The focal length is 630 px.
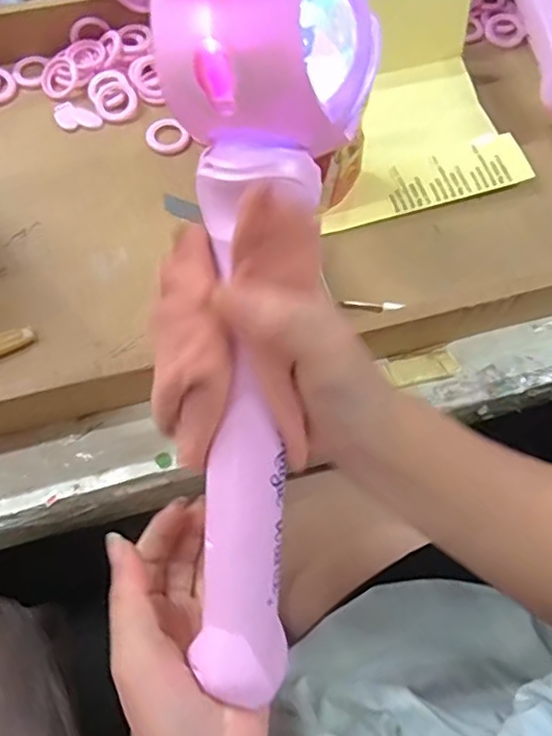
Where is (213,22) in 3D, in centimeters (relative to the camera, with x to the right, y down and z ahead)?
(-2.1, -11.9, 20.9)

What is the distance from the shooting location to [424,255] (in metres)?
0.492

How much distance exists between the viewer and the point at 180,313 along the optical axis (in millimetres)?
253

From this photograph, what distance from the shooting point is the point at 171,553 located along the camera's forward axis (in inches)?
14.16

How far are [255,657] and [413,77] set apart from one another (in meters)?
0.498

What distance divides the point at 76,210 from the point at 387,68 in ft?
1.028

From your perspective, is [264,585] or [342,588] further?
[342,588]

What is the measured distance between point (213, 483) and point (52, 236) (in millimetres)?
288

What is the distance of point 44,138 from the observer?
1.714 ft

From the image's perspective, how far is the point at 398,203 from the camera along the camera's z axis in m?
0.508

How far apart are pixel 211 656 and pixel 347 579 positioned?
0.628ft

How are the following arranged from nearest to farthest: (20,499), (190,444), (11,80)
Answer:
(190,444) → (20,499) → (11,80)

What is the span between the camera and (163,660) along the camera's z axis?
304mm

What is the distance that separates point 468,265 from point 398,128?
14.2 centimetres

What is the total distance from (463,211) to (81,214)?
1.009 ft

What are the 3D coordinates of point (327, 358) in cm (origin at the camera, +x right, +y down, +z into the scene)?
(2.2, -0.5, 27.3)

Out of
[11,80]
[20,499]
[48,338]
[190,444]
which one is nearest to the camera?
[190,444]

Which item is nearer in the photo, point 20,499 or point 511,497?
point 511,497

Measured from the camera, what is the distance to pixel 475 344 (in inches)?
18.65

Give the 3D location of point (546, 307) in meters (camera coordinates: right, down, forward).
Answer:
(0.192, -0.044, 0.457)

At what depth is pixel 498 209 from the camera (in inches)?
20.20

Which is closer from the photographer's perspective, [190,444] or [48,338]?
[190,444]

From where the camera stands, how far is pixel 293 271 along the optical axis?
257 millimetres
